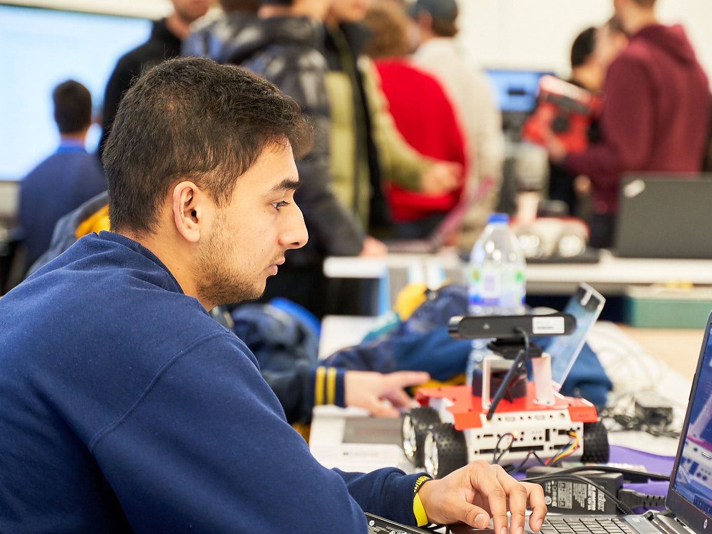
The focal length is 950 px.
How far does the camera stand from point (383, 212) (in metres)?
3.87

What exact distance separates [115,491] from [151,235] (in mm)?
314

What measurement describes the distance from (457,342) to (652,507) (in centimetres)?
77

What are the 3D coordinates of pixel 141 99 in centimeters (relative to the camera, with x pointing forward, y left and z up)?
(116, 26, 20)

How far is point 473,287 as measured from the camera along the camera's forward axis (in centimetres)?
231

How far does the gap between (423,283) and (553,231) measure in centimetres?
75

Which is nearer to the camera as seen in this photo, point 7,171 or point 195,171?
point 195,171

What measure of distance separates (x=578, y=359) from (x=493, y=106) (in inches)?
93.3

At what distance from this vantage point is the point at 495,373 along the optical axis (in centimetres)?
150

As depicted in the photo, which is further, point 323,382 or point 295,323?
point 295,323

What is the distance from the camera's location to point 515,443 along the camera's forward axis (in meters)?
1.46

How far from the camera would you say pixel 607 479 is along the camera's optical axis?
1.34m

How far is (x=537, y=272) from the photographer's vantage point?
3044 millimetres

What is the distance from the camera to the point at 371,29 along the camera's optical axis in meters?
4.30

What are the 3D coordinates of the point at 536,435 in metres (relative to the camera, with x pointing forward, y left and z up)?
(1.46, -0.28, -0.26)

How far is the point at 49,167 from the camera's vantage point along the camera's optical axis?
12.6ft

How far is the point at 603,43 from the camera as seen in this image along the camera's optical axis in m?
4.96

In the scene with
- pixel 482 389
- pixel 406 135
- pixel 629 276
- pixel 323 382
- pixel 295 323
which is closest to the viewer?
pixel 482 389

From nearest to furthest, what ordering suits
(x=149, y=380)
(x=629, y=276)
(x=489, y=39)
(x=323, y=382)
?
(x=149, y=380) → (x=323, y=382) → (x=629, y=276) → (x=489, y=39)

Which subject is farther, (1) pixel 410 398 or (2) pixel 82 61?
(2) pixel 82 61

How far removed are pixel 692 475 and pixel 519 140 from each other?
484 centimetres

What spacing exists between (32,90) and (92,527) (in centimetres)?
463

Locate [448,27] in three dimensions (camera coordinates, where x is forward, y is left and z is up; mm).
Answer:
(4202, -410, 1061)
